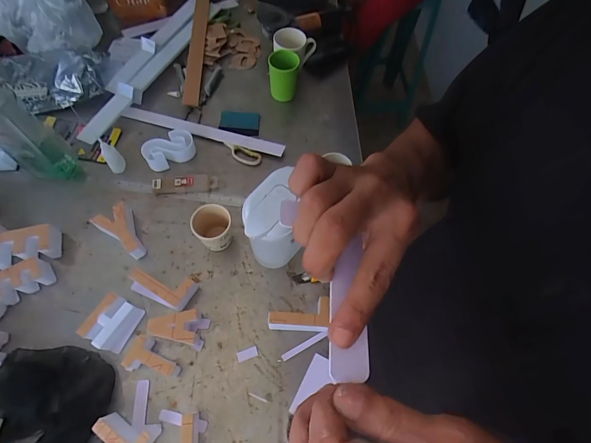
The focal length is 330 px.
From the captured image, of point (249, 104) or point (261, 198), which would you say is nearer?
point (261, 198)

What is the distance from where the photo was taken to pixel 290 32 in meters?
0.854

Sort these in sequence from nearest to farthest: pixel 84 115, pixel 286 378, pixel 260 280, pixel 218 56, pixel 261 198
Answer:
1. pixel 261 198
2. pixel 286 378
3. pixel 260 280
4. pixel 84 115
5. pixel 218 56

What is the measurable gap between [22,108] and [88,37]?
0.413 m

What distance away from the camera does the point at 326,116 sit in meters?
0.857

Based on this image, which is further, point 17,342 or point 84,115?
point 84,115

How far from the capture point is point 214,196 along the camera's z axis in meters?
0.739

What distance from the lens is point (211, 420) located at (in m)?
0.549

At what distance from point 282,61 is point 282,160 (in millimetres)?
270

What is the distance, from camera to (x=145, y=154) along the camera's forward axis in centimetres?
74.5

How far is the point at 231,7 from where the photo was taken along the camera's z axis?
104.4 centimetres

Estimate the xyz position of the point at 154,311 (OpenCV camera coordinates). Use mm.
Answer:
(-275, 176, 635)

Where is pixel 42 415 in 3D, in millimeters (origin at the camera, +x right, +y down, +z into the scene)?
(-404, 309, 519)

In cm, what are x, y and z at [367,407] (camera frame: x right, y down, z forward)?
(3.7, 9.7, 16.9)

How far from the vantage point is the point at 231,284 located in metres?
0.651

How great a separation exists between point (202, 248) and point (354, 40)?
2.654 ft

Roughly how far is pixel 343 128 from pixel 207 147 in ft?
1.162

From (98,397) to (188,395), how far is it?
149mm

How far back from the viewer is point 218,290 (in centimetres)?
64.6

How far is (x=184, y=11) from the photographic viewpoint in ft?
3.061

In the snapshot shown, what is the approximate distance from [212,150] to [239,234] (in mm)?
242

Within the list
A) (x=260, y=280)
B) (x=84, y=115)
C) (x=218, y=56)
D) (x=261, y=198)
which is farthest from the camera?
(x=218, y=56)

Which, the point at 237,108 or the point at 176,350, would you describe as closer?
the point at 176,350
